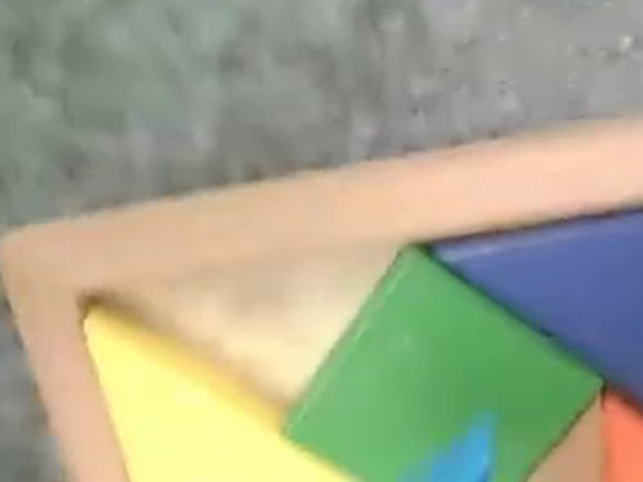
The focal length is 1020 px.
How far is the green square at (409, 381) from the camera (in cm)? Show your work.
Real size ≈ 3.6 cm
Edges: (342, 334), (533, 468)
Size in the image = √((533 − 342)² + (468 − 334)²) = 233 px
Distance from the camera = focal length × real size / size in the image = 1020 × 3.6 / 233 = 15.8 cm
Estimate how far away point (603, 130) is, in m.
0.144
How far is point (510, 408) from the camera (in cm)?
15.5
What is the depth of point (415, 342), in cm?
15.1
